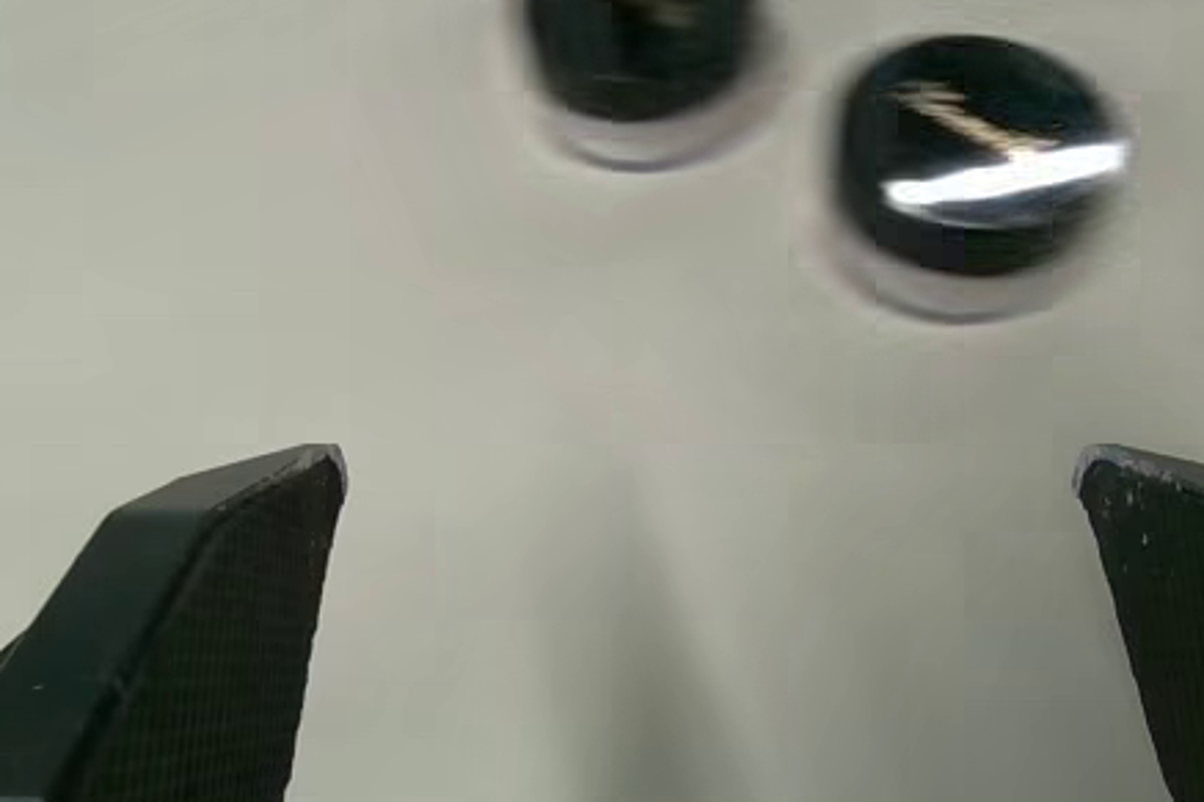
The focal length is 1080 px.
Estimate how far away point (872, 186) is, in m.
0.187
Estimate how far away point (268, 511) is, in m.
0.082
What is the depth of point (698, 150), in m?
0.219
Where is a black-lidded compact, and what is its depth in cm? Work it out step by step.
Position in the image: (982, 152)
Endpoints: (839, 146), (1103, 213)
Span in the image = √((1103 - 839)² + (213 - 146)²) = 272 px
Actual span ≈ 4.8 cm
Distance = focal length · actual span / span in the image = 1080 · 4.8 / 272 = 19.1 cm
